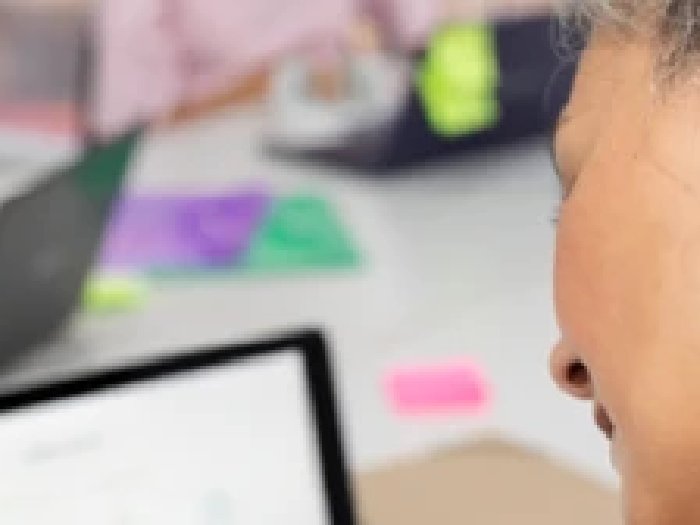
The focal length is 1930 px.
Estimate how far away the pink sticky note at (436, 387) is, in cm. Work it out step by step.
Edge pixels: (384, 391), (488, 382)
Real span ≈ 10.7 cm
Apparent span = √((488 - 384)² + (391 - 382)²) = 104 px
Depth = focal length × real span / apparent span = 1930 × 10.7 / 104 = 198.6 cm
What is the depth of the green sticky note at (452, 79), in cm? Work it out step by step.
Edge pixels: (457, 21), (457, 137)
Real span ≈ 17.4 cm
Apparent span = 137 - 21 = 116 px
Depth = focal length × real span / apparent span = 1930 × 17.4 / 116 = 289.5 cm
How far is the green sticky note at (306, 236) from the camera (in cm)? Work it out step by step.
Edge pixels: (237, 265), (359, 262)
Real span ≈ 15.7 cm
Apparent span = √((359 - 237)² + (265 - 262)²) = 122 px
Depth = focal length × real span / apparent span = 1930 × 15.7 / 122 = 248.4 cm
